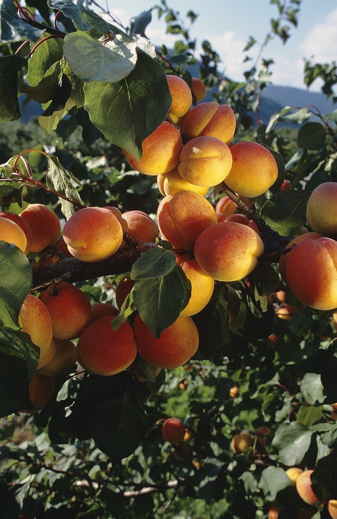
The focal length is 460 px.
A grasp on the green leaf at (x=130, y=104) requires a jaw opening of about 5.8 centimetres.
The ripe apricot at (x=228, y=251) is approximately 4.3 centimetres in width.
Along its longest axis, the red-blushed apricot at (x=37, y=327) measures 5.1 centimetres.
